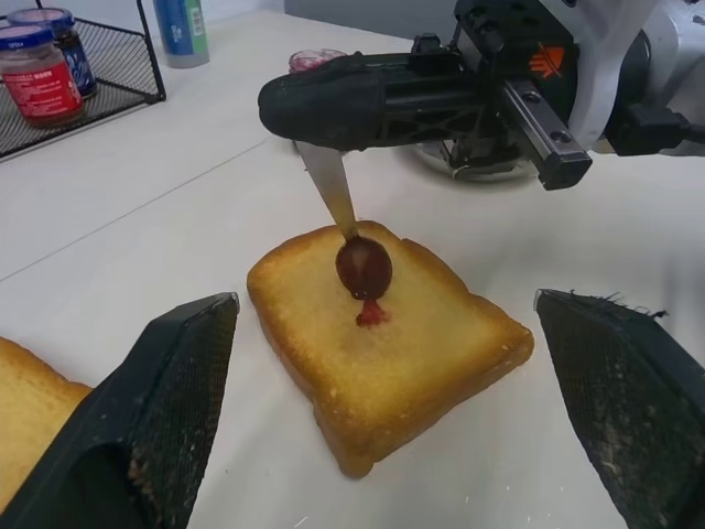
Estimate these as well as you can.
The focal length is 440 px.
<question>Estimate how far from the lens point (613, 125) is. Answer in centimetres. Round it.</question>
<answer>About 16 centimetres</answer>
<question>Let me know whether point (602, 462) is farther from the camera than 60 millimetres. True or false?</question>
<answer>True</answer>
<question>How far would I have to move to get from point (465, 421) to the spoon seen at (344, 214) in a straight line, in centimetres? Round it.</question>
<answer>About 11 centimetres</answer>
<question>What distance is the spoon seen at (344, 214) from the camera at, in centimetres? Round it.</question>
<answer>About 20 centimetres</answer>
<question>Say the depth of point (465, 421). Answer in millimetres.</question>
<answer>About 206 millimetres</answer>
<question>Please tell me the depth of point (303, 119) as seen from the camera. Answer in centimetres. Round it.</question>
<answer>About 14 centimetres</answer>
